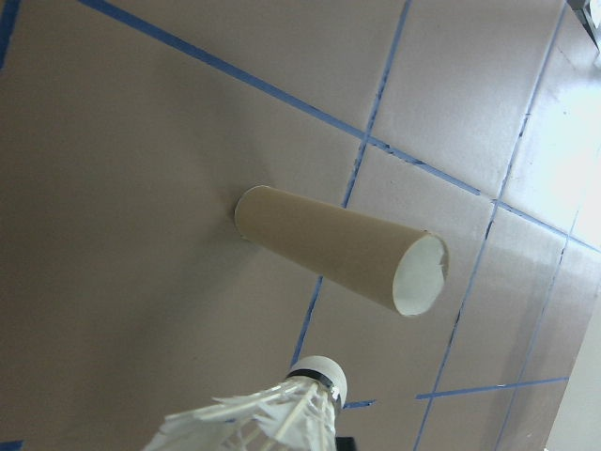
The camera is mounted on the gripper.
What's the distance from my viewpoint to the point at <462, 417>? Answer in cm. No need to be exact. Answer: 95 centimeters
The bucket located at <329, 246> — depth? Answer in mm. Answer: 367 millimeters
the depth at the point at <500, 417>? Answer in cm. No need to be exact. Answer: 107 centimeters
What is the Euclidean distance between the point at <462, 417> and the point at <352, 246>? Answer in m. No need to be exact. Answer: 0.77 meters
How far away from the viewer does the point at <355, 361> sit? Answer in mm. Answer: 680 millimeters
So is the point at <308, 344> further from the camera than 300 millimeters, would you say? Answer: yes
